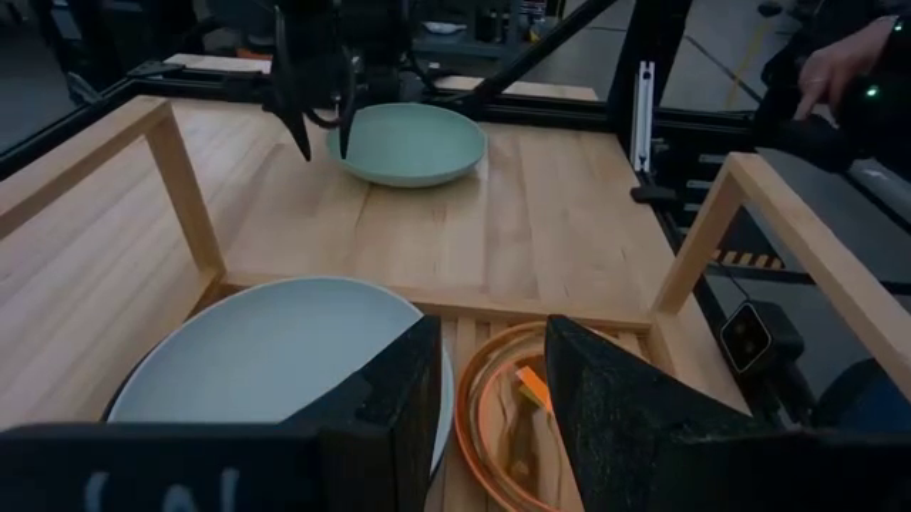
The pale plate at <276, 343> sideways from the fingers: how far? 14.1 cm left
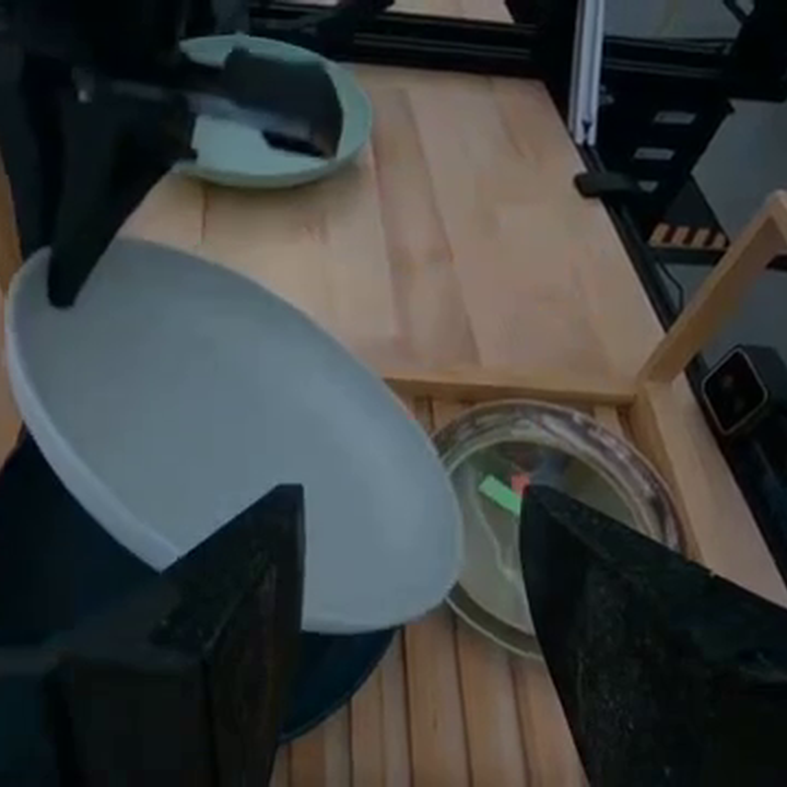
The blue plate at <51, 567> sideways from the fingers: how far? 14.9 cm left
